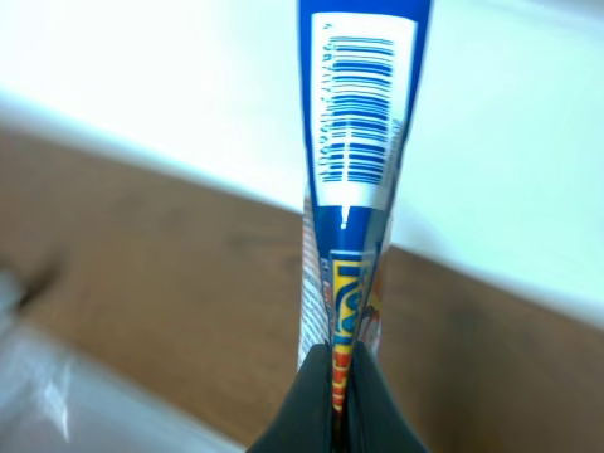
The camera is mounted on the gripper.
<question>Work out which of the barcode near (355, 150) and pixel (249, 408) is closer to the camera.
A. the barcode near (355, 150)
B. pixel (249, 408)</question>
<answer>A</answer>
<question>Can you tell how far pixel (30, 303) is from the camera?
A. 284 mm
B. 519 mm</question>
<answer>B</answer>
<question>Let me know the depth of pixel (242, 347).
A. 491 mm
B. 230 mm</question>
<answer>A</answer>
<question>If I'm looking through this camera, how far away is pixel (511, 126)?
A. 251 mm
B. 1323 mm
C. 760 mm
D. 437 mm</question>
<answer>D</answer>
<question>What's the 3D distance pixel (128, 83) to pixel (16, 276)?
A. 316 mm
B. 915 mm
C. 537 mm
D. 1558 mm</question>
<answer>A</answer>
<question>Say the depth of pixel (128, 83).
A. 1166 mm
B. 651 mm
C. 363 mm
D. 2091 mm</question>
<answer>B</answer>
